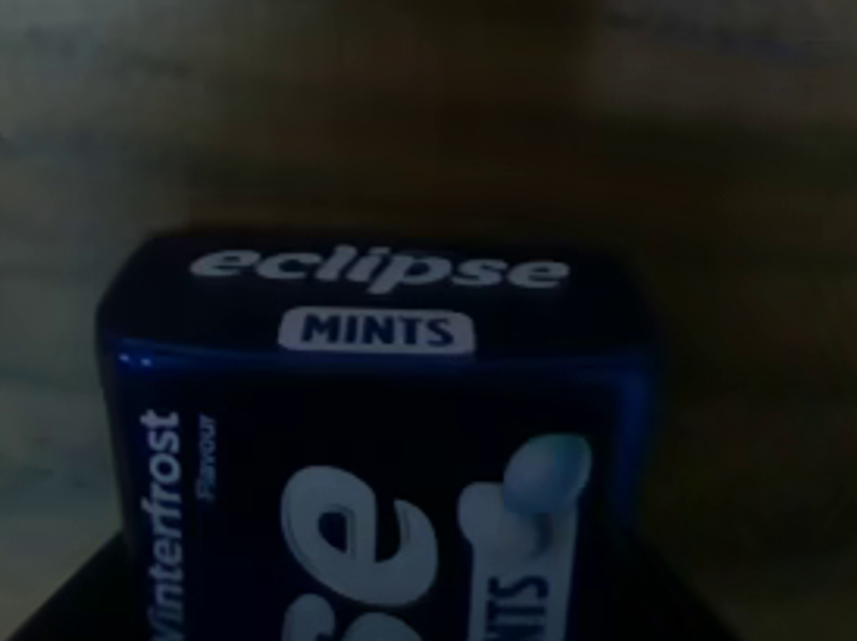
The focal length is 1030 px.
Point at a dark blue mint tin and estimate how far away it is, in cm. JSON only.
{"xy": [380, 392], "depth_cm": 6.3}
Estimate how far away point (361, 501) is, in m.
0.065
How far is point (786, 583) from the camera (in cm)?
9.7
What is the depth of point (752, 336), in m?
0.089
